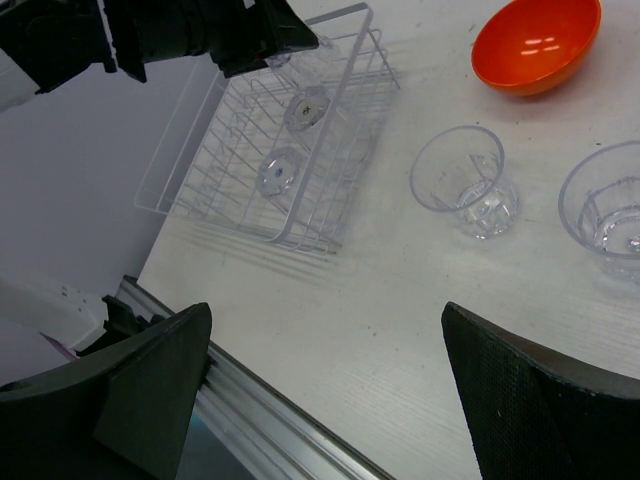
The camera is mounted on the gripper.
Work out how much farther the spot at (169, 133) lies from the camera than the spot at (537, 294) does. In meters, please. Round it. 0.50 m.
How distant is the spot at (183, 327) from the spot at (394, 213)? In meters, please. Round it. 0.38 m.
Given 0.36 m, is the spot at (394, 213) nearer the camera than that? Nope.
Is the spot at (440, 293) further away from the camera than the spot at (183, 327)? Yep.
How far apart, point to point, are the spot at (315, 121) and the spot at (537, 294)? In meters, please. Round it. 0.29 m.
